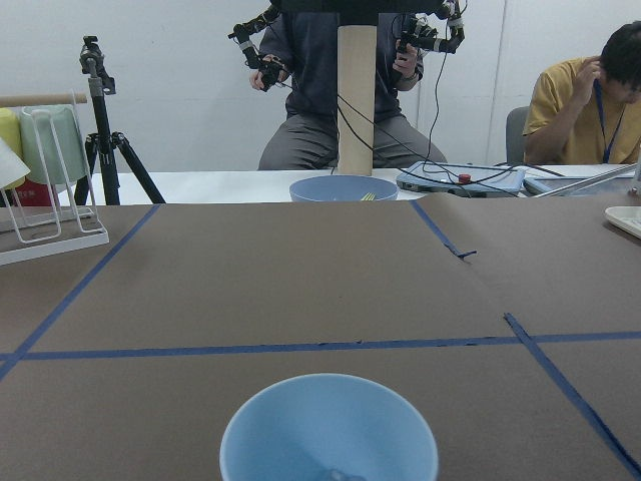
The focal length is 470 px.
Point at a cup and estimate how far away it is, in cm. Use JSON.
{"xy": [329, 432], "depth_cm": 20.6}
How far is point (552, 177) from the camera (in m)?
1.201
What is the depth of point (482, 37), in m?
2.455
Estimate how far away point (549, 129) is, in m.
1.605
